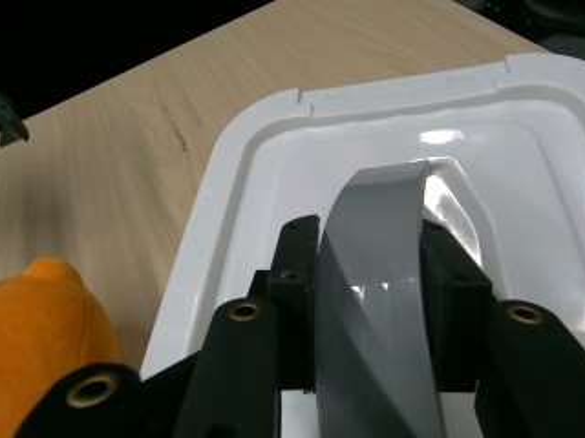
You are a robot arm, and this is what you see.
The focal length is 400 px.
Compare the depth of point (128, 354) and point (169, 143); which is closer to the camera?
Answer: Point (128, 354)
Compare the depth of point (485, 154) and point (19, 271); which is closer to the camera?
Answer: Point (485, 154)
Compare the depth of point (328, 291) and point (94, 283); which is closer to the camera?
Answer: Point (328, 291)
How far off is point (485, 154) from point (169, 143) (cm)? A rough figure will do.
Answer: ~32 centimeters
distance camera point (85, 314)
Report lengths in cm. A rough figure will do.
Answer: ~23 centimeters
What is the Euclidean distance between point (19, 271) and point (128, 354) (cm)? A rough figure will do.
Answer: ~15 centimeters
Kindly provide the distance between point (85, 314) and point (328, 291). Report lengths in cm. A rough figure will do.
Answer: ~19 centimeters
